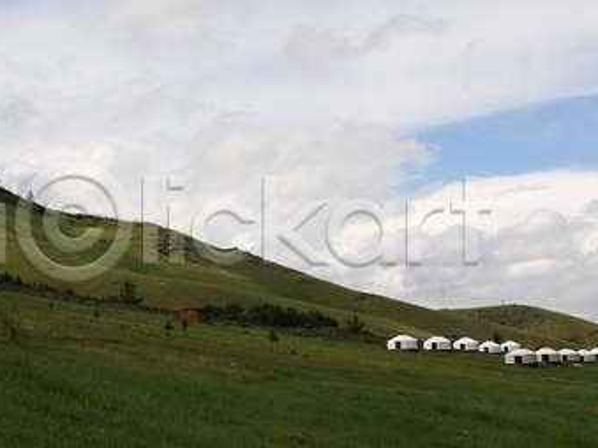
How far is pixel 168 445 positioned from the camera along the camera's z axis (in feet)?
63.8

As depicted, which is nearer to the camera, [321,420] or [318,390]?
[321,420]

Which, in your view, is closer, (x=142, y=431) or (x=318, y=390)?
(x=142, y=431)

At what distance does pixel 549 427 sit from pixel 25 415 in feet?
75.9

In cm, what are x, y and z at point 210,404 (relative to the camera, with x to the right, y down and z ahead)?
(-311, 636, 2819)

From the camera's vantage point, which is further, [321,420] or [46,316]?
[46,316]

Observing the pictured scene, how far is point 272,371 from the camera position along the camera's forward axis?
160ft

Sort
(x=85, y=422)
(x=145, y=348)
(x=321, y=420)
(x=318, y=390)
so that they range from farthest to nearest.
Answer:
(x=145, y=348) → (x=318, y=390) → (x=321, y=420) → (x=85, y=422)

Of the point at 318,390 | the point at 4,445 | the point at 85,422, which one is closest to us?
the point at 4,445

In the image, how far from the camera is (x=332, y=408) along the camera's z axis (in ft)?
105

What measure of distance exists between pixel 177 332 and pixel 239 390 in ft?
139

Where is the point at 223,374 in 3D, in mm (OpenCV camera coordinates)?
(-3935, 7804, 41508)

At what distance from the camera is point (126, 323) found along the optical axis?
74.2 m

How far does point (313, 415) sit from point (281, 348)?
43.4 meters

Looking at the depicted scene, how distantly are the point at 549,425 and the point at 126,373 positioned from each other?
17899 mm

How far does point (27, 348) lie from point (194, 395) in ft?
56.6

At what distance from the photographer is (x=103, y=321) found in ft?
237

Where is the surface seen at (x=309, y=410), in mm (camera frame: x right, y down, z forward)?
(389, 7150, 31072)

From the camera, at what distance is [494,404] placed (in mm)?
41170

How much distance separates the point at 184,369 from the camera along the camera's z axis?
41480mm

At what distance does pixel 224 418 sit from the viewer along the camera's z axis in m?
26.0

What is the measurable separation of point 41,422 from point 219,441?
4856 millimetres

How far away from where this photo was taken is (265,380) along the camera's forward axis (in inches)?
1635
